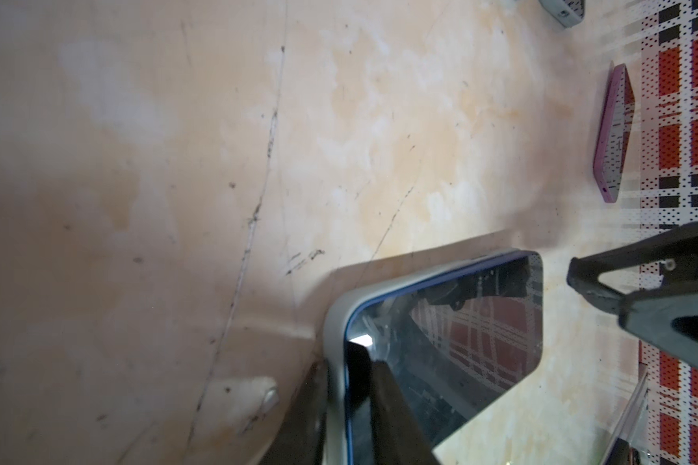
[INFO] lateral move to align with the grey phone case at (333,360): 4 mm left
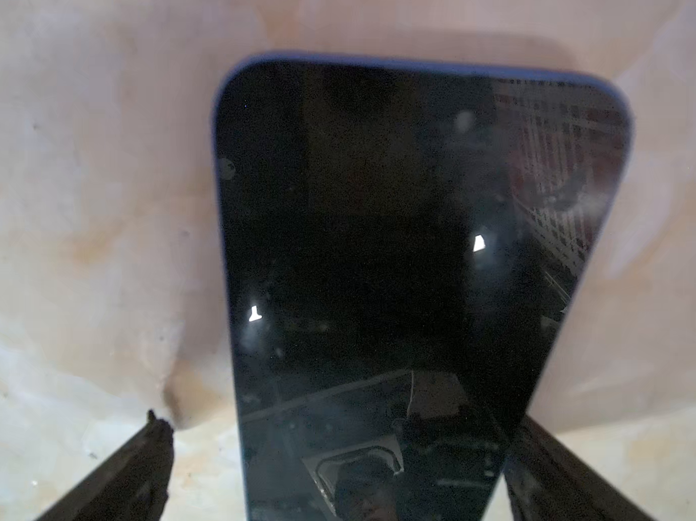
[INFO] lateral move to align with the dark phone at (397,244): 12 mm right
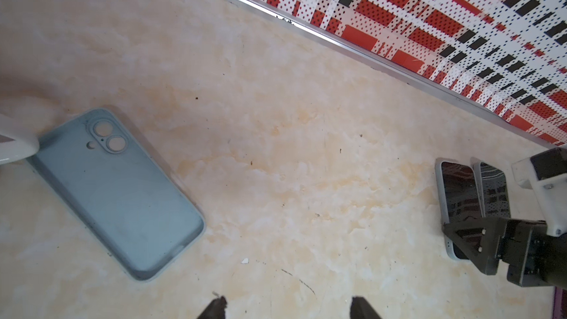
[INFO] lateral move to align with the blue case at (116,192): 157 mm left
